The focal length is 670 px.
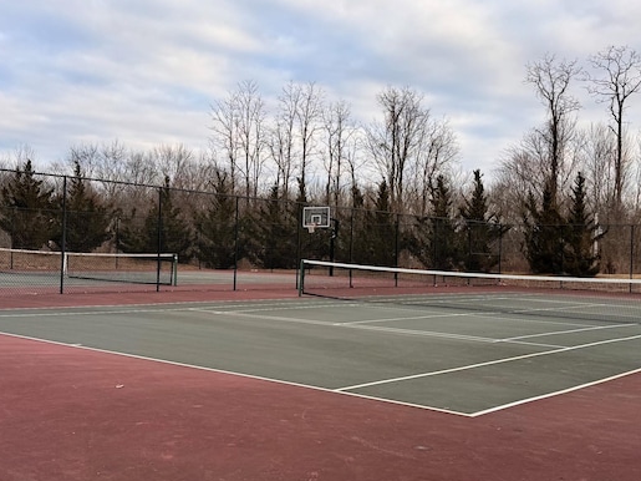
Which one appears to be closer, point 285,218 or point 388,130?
point 285,218

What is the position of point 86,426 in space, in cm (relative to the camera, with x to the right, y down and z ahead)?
(-170, 135, 477)

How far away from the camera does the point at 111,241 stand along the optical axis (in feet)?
114

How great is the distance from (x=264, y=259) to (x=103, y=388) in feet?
100

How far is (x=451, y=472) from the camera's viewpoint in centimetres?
403

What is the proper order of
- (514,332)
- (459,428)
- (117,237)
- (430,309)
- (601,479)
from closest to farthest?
(601,479) < (459,428) < (514,332) < (430,309) < (117,237)

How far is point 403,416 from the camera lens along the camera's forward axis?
5391 mm

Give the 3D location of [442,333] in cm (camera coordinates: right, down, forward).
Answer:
(210, 160, 1152)

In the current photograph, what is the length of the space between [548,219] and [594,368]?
25213mm

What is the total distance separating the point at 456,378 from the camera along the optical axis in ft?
23.7

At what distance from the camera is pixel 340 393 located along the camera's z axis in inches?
247

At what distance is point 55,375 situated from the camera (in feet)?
21.5

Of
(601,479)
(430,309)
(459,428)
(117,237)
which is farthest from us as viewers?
(117,237)

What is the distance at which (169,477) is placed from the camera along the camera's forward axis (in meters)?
3.77

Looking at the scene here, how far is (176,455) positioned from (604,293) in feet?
83.9

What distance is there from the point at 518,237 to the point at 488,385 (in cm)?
2728

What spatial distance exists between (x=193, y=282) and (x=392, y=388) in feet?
64.9

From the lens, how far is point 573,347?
33.6ft

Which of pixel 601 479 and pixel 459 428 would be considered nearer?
pixel 601 479

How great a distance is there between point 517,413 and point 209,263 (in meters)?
33.0

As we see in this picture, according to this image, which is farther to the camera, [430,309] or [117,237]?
[117,237]

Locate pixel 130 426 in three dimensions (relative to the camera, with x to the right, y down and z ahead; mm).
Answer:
(-1392, 1360, 4821)

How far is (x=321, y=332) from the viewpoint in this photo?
11301 millimetres
